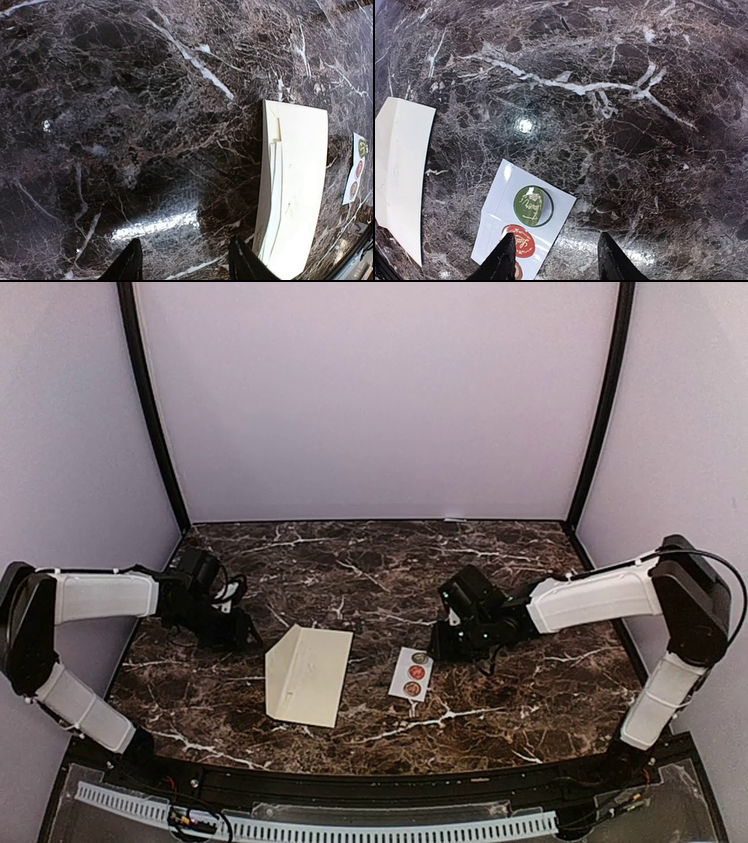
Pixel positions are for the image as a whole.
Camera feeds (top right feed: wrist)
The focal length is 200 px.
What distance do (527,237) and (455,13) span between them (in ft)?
0.878

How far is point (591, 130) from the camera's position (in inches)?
5.42

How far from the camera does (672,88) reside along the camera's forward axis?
0.394ft

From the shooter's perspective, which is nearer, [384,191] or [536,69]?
[536,69]

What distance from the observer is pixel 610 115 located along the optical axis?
13.4 cm

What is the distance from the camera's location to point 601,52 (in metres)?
0.138

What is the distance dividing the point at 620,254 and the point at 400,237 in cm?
31.5

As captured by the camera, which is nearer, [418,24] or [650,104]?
[650,104]

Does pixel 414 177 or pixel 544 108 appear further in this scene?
pixel 414 177

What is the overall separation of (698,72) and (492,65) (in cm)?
17.1

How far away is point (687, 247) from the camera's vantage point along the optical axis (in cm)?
10.9

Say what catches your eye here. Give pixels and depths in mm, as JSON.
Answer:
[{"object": "sticker strip", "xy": [535, 250], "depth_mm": 144}]

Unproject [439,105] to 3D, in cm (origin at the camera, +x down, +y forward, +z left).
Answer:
(-3.8, 19.0, 12.7)

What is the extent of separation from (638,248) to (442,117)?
0.217m

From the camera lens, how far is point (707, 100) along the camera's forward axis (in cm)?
11.1

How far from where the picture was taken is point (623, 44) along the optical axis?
0.133 m

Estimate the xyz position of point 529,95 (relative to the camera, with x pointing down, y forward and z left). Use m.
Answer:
(-0.035, 0.154, 0.021)

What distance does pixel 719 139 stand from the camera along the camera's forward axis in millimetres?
107
